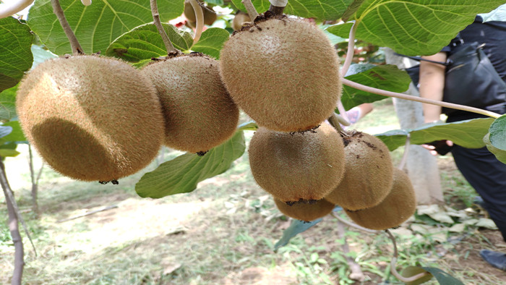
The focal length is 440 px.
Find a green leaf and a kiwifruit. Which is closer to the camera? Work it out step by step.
Green leaf: at (441, 132), depth ~ 33.3 cm
Kiwifruit: at (91, 116), depth ~ 16.2 cm
Compare the depths: 16.2 < 33.3
Answer: kiwifruit
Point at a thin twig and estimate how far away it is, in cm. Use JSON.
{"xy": [418, 98], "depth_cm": 25.0}
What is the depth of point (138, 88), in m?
0.174
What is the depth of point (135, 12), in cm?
26.3
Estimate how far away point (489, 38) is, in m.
0.485
